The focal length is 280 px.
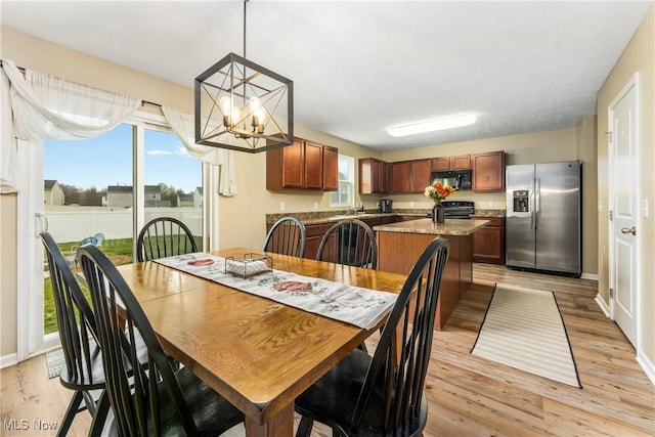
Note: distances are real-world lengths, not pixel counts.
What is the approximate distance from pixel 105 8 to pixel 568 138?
6.21m

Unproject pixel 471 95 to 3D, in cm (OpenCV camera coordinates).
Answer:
(168, -144, 333)

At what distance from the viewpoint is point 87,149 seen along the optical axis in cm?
255

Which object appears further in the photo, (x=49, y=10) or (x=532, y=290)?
(x=532, y=290)

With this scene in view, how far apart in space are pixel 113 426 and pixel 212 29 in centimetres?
237

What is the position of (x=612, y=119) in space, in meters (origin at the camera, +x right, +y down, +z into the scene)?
(2.68, -0.93, 2.68)

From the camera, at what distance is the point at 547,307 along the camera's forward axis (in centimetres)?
309

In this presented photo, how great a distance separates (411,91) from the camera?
3207 mm

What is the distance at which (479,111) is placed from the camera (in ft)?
12.7

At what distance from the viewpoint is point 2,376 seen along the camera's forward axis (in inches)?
75.4

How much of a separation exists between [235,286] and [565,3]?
267 cm

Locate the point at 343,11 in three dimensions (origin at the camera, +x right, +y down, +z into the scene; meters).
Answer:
(0.11, -1.38, 1.90)

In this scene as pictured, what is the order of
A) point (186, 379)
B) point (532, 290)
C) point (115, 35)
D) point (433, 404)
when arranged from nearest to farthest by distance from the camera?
point (186, 379), point (433, 404), point (115, 35), point (532, 290)

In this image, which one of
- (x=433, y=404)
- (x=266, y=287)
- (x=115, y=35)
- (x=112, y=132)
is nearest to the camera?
(x=266, y=287)

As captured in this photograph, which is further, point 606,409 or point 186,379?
point 606,409

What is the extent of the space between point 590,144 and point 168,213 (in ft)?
18.9

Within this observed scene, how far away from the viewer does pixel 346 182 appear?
5832mm

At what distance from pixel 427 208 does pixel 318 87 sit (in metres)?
4.05

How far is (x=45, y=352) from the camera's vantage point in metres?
2.22

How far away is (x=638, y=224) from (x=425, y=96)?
7.37 feet

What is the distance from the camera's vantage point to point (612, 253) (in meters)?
2.69

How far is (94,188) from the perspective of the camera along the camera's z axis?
2562 millimetres

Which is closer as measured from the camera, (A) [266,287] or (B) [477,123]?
(A) [266,287]
